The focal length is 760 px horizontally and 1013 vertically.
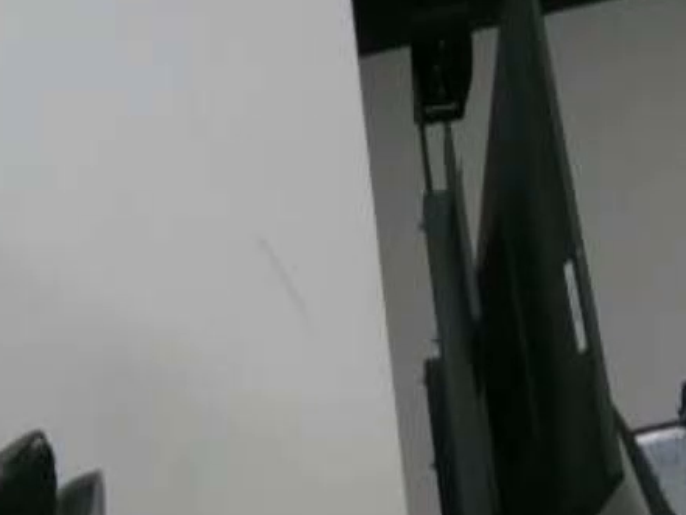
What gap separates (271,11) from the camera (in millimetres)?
1079

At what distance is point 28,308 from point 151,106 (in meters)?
0.266

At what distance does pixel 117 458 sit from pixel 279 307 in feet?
0.810

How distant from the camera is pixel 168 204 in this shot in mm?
1011

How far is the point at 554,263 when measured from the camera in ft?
2.948

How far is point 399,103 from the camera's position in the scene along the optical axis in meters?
3.379

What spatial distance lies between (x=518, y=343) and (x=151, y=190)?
0.512 meters

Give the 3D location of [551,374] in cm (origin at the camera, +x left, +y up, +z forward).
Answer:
(-25.0, -10.6, 91.5)

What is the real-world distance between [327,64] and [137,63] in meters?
0.270

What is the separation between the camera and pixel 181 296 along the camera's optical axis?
97.3cm

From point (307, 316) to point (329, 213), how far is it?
107 millimetres

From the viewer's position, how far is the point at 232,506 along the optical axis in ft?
2.911

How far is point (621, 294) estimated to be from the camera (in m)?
3.048

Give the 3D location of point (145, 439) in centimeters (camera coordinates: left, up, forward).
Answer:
(24.5, -17.0, 92.2)

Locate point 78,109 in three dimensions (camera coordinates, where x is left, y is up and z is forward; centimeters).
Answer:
(37.1, 15.5, 106.5)

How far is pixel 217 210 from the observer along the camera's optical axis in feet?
3.285

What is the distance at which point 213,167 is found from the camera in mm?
1019

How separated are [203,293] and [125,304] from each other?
10.4 cm
